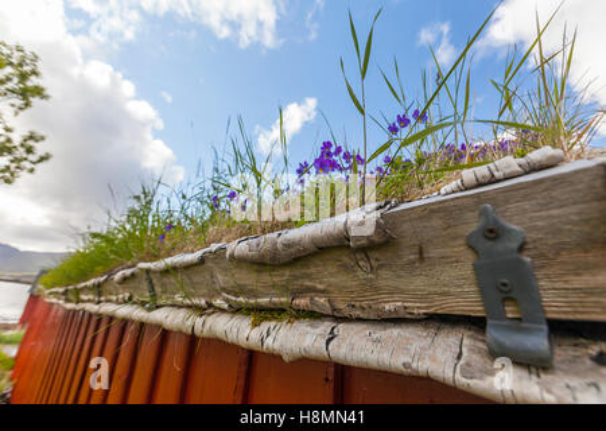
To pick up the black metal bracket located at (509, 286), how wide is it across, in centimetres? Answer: 5.8 centimetres
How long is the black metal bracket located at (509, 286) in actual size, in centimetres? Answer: 17.0 centimetres
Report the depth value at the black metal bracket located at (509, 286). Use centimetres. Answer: 33.3 centimetres
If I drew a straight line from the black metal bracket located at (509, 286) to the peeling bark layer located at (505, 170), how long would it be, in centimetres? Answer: 12.5 centimetres
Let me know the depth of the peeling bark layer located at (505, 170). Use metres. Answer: 0.355 metres
